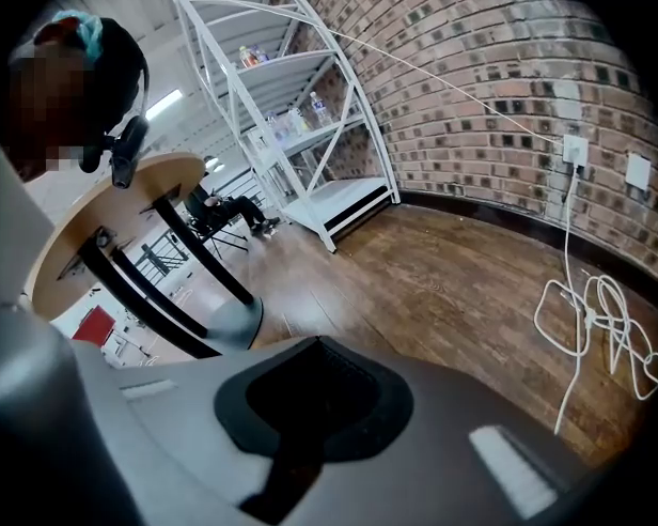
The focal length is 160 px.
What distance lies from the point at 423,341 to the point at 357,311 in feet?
0.751

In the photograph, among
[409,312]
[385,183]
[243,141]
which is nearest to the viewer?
[409,312]

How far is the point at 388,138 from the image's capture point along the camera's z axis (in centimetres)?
68.8

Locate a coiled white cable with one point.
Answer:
(591, 321)

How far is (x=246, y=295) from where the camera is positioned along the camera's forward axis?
78.0 centimetres

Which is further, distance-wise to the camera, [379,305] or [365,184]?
[365,184]

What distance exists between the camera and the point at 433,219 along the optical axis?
690 mm

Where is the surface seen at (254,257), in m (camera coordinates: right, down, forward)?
(-0.619, -0.048, 1.283)

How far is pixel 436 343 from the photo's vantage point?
36.2 centimetres

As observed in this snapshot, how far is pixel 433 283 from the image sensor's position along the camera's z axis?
19.09 inches

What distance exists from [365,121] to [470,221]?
27.51 inches

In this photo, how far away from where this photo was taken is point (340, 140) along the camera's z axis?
97.9cm

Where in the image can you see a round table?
(111, 213)

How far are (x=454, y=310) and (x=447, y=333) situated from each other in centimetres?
7.2

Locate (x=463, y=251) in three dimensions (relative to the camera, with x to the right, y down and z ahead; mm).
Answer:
(492, -38, 503)

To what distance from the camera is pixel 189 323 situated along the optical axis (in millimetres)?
654

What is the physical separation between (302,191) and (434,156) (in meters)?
0.604

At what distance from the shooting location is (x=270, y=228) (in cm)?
166.7

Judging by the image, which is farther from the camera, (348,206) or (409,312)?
(348,206)
